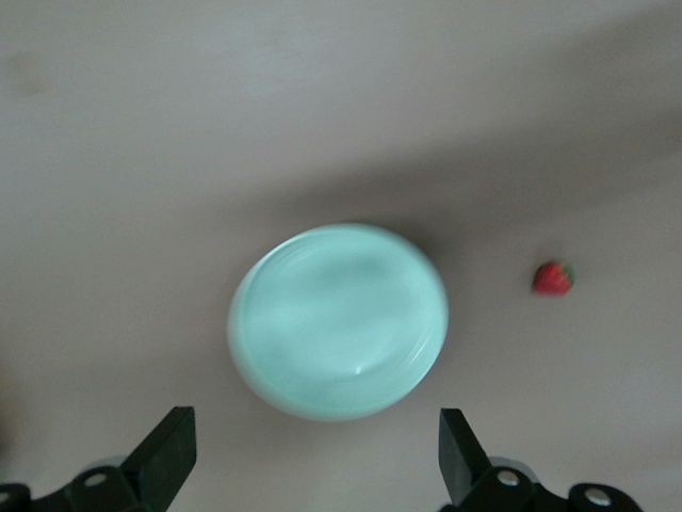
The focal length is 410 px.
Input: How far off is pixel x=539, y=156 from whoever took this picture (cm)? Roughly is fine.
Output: I'd estimate 37 cm.
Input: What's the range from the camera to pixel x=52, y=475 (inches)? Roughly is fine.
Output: Close to 18 in.
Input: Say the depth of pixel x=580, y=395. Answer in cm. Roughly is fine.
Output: Approximately 47 cm.
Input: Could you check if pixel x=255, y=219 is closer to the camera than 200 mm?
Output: no
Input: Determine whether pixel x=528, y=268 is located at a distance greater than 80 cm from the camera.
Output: no
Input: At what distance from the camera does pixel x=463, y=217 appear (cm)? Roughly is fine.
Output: Estimated at 39 cm.
